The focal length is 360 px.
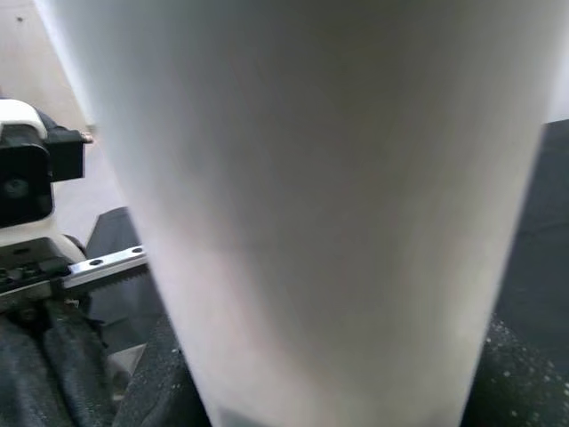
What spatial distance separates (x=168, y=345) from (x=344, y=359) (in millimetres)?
33

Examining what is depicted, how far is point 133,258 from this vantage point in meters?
0.194

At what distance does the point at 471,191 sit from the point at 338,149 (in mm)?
18

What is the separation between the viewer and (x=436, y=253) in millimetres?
47

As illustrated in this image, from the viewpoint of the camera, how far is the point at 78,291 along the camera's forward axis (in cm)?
17.6

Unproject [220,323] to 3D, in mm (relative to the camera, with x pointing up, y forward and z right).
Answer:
(-17, 54, -10)

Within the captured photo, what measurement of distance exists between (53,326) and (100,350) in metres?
0.026

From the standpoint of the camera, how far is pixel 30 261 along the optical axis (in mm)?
167

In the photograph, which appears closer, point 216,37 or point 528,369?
point 216,37

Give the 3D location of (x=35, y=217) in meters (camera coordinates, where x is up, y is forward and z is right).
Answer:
(-0.003, 0.159, -0.111)

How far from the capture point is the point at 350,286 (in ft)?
0.158

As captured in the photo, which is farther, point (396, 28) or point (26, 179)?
point (26, 179)

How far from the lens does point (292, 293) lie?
0.049 metres

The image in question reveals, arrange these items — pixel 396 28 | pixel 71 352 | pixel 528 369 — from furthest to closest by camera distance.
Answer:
pixel 71 352, pixel 528 369, pixel 396 28

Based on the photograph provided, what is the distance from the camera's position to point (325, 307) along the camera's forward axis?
50mm

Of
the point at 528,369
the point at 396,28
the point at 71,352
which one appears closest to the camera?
the point at 396,28

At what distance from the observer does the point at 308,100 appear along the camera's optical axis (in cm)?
3.8

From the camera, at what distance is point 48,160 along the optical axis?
0.491 ft

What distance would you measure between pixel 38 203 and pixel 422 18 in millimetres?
169

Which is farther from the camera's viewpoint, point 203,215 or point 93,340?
point 93,340

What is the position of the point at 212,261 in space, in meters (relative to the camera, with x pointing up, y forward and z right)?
(-0.007, 0.049, -0.010)

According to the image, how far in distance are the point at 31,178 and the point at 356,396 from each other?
153 mm

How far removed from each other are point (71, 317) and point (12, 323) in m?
0.023
